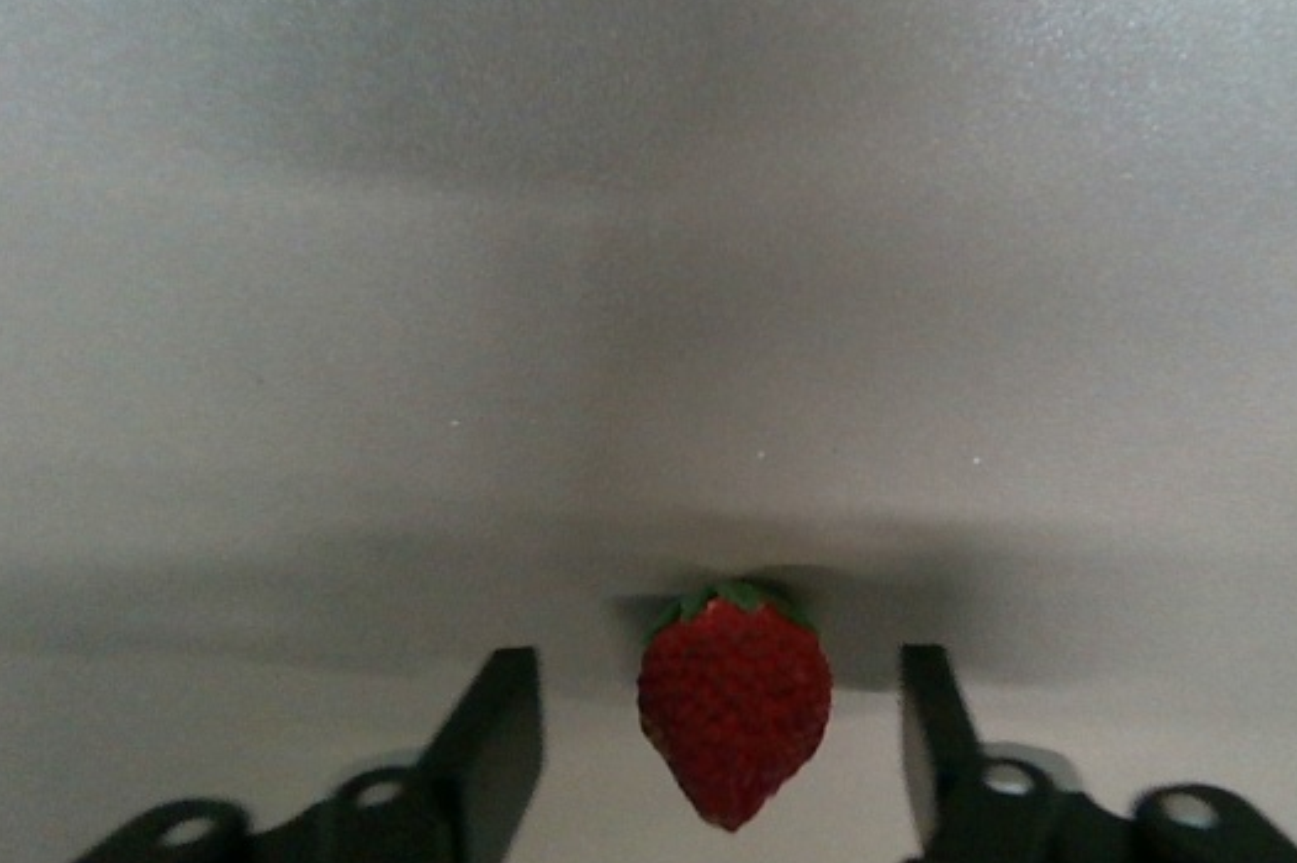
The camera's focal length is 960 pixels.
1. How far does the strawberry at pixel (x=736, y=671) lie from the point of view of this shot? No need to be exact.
about 15 cm
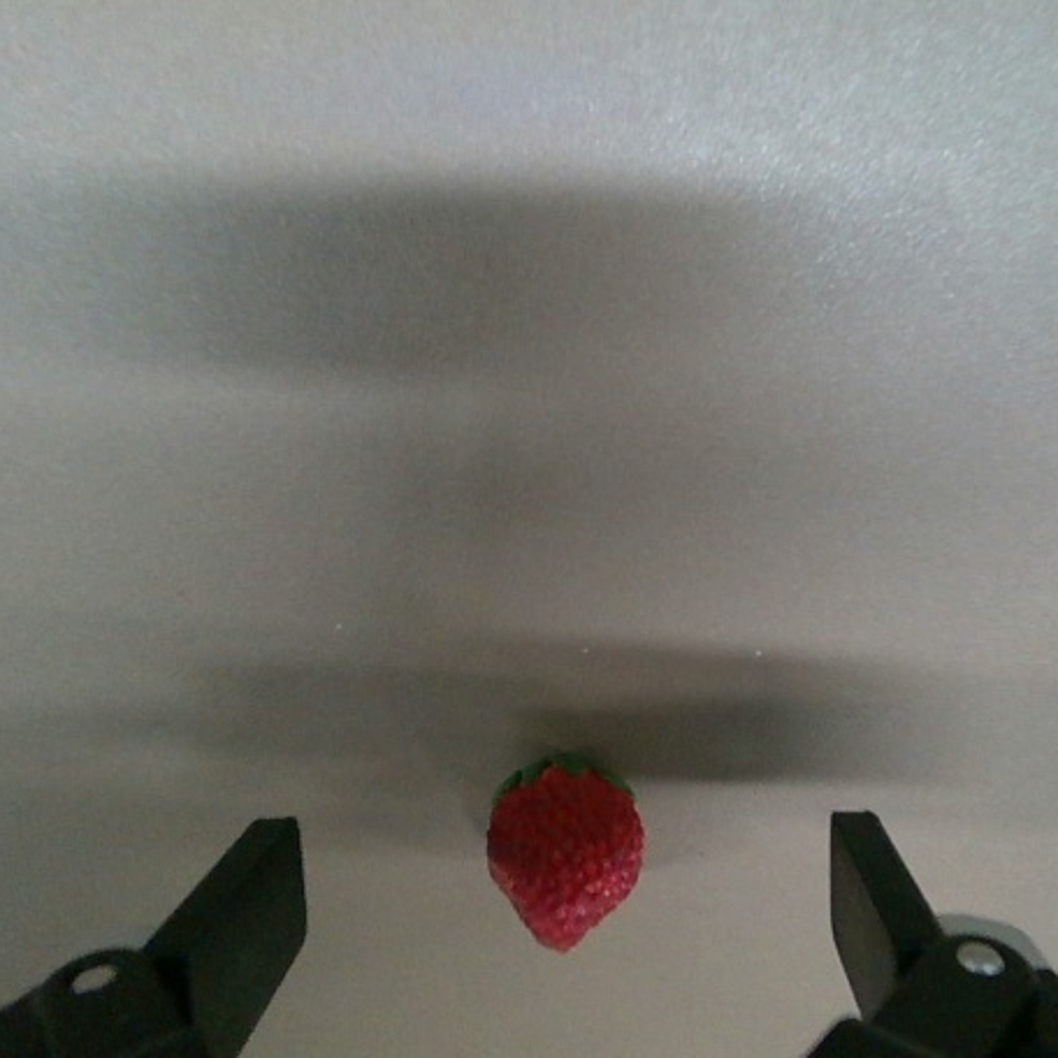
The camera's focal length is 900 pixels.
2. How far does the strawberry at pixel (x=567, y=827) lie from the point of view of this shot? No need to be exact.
about 17 cm
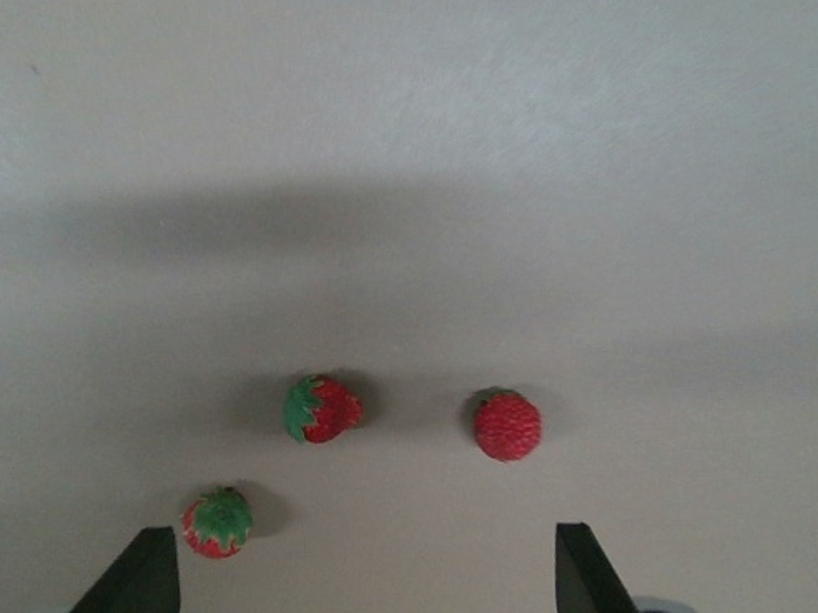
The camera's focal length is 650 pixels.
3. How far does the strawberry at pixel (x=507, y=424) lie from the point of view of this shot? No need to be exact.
about 29 cm
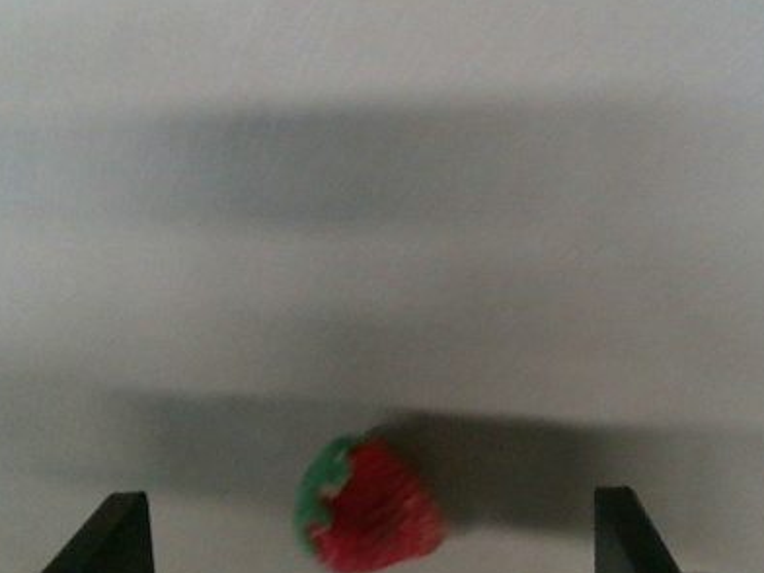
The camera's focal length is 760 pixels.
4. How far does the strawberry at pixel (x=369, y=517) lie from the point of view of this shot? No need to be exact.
about 18 cm
